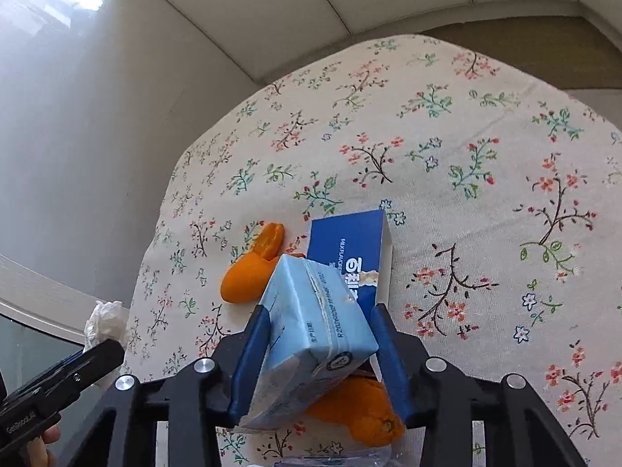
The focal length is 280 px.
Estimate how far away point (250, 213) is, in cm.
25.3
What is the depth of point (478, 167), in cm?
15.9
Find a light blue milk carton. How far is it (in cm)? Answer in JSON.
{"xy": [322, 337], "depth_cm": 9.6}
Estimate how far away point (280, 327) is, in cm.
10.7
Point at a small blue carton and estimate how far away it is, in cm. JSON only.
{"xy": [354, 244], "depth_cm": 16.8}
